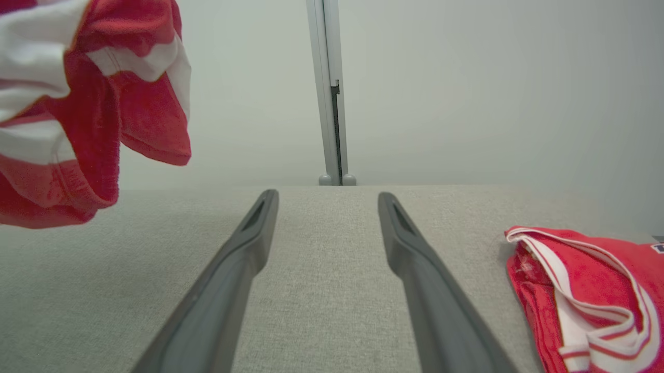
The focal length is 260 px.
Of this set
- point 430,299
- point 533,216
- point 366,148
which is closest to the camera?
point 430,299

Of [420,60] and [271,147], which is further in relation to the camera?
[271,147]

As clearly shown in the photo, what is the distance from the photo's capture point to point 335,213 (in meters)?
0.36

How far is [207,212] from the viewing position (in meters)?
0.39

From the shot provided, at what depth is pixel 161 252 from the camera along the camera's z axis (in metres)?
0.31

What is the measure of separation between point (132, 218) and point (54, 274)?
120 millimetres

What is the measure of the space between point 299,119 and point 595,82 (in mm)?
672

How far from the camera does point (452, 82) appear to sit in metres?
0.57

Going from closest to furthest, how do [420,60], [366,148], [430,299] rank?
[430,299] → [420,60] → [366,148]

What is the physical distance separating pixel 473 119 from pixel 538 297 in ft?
1.64

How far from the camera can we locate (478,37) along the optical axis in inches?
20.46

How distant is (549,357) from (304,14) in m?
0.67

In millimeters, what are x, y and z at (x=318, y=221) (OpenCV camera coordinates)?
(-16, 52, 343)

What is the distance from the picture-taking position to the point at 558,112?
55.6cm

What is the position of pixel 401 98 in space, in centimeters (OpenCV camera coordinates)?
(16.9, -20.2, 60.8)

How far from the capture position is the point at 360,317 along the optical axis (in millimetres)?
215

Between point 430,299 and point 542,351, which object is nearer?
point 430,299

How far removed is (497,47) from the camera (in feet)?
1.71

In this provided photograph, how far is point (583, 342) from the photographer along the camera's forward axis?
0.17m

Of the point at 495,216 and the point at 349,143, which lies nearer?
the point at 495,216

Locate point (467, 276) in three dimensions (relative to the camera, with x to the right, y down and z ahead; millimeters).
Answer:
(132, 91, 243)

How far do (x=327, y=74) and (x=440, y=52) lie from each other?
0.845 ft

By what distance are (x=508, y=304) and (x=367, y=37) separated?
55.5 cm
